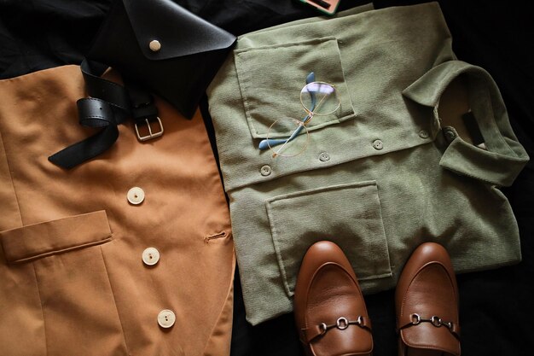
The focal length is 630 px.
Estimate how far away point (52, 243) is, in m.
0.780
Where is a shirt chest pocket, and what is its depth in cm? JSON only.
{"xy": [287, 83], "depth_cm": 84.0}
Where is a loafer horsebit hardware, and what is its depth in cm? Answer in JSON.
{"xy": [341, 324], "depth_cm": 81.2}
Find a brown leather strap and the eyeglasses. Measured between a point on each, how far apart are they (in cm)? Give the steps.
Brown leather strap: pixel (337, 324), depth ≈ 81.3 cm
Eyeglasses: pixel (296, 128), depth ≈ 83.4 cm
Gap in the image plane ≈ 25.8 cm
Depth gap = 83.4 - 81.3 = 2.1 cm
Distance = √(gap in the image plane² + depth gap²) = √(25.8² + 2.1²) = 25.9 cm
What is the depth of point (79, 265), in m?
0.785
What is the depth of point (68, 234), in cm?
78.5
